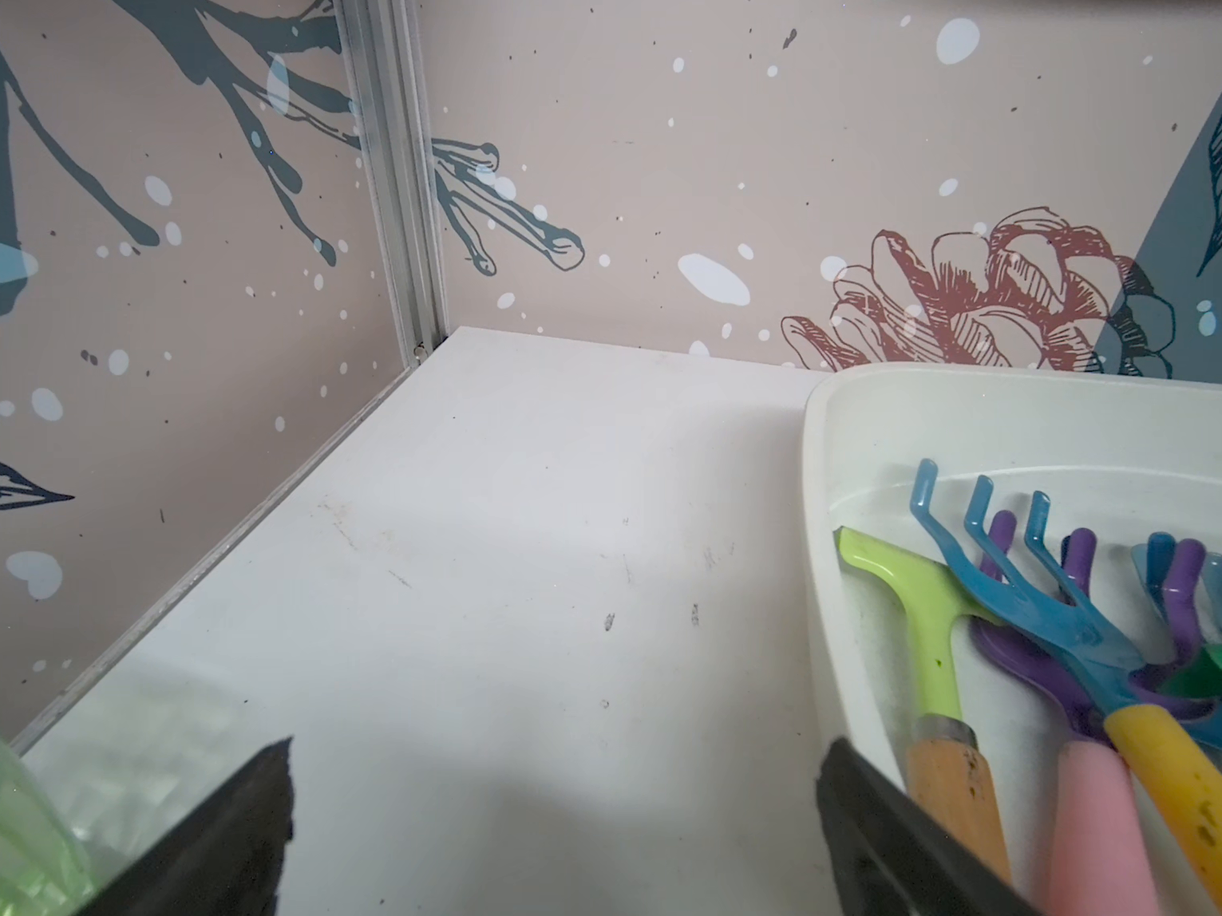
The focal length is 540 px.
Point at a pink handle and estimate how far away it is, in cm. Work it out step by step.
Position in the image: (1104, 904)
Edges: (1051, 859), (1142, 839)
Size in the image = √((1142 − 1051)² + (859 − 839)²) = 93 px
True size ≈ 2.6 cm
Depth = focal length × true size ÷ size in the image = 540 × 2.6 ÷ 93 = 15.1 cm
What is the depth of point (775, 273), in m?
0.434
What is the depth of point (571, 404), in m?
0.387
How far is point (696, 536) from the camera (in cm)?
27.5
